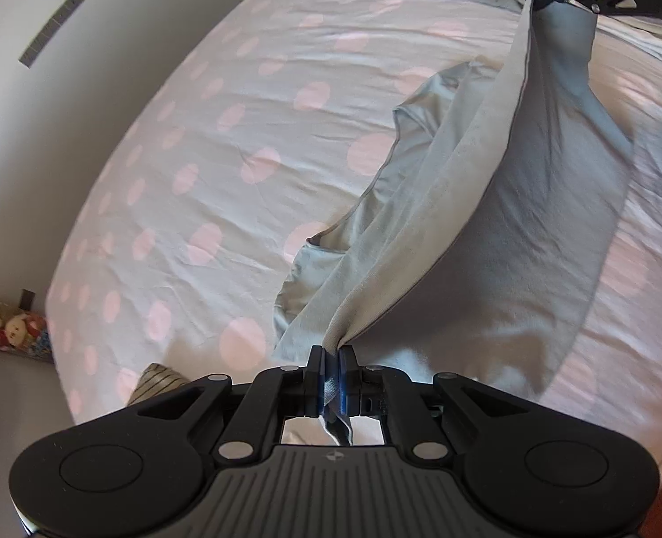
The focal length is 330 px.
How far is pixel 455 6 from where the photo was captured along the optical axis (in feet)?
1.442

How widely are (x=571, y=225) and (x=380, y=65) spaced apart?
384 mm

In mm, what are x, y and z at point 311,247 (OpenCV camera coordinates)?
(-24, -26, 401)

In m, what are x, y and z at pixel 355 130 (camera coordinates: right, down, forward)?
(0.034, -0.194, 0.434)

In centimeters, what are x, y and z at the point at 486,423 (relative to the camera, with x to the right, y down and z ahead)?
(3.6, 3.6, 6.5)

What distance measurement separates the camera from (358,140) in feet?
1.397

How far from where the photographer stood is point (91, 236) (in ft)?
2.420

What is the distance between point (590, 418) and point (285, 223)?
423 millimetres

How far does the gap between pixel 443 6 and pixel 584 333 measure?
597mm

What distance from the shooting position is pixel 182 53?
1.120 m

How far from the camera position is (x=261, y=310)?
1.332ft

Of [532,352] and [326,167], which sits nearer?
[532,352]

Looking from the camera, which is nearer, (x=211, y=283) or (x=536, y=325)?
(x=536, y=325)

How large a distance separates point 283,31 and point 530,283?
750mm

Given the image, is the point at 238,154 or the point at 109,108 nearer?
the point at 238,154

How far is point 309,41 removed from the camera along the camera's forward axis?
22.29 inches

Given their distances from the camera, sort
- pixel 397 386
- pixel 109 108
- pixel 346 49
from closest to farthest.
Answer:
pixel 397 386
pixel 346 49
pixel 109 108

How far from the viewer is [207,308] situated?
44.6cm

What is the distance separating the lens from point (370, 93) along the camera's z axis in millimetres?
447

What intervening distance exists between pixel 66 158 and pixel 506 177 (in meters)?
1.666

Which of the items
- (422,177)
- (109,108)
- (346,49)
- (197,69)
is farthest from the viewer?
(109,108)

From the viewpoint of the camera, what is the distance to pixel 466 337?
0.281 metres

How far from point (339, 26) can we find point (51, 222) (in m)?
1.622
